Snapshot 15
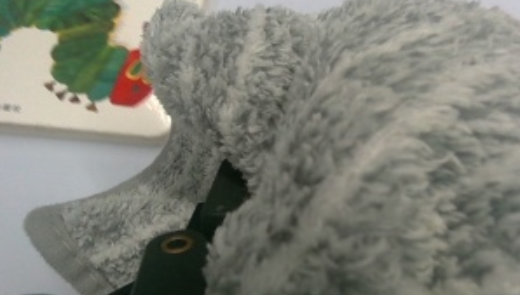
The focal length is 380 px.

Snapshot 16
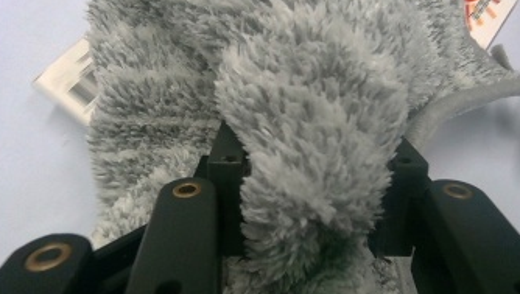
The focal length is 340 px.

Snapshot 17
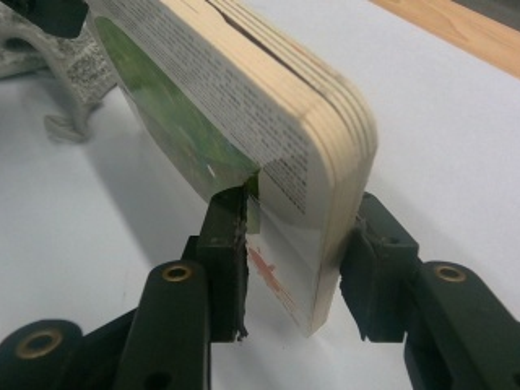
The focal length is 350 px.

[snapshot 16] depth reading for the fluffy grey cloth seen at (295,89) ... 7 centimetres
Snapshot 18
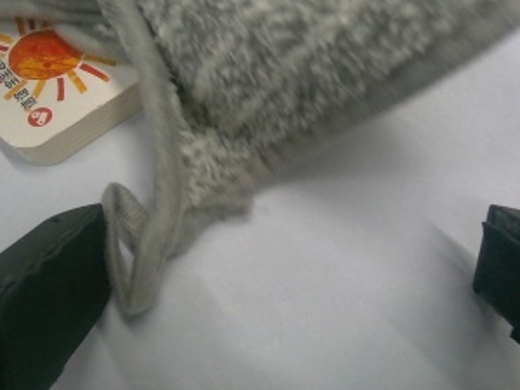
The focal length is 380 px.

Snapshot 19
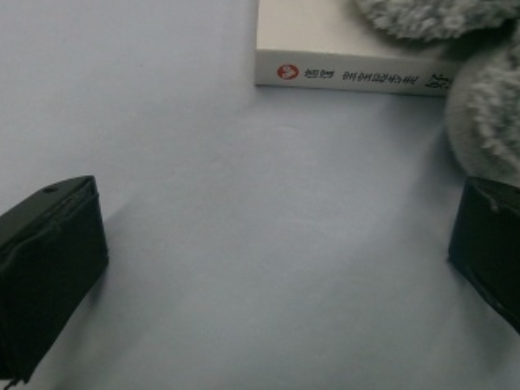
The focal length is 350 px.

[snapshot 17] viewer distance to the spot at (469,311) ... 6 centimetres
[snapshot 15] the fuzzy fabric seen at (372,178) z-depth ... 6 centimetres
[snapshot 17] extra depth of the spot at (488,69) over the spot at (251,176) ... 18 centimetres
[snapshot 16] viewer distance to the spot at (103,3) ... 10 centimetres
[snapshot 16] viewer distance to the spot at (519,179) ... 13 centimetres
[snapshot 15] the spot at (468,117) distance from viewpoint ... 6 centimetres
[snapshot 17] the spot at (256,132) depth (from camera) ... 7 centimetres
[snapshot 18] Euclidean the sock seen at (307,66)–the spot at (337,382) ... 7 centimetres
